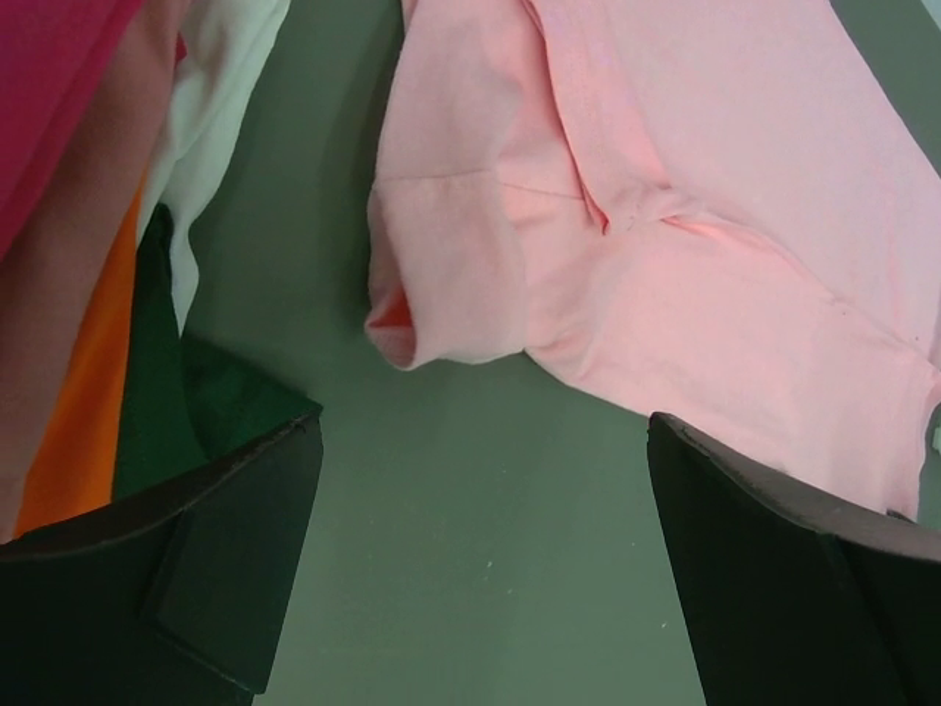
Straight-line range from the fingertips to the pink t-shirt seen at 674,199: 0.21 m.
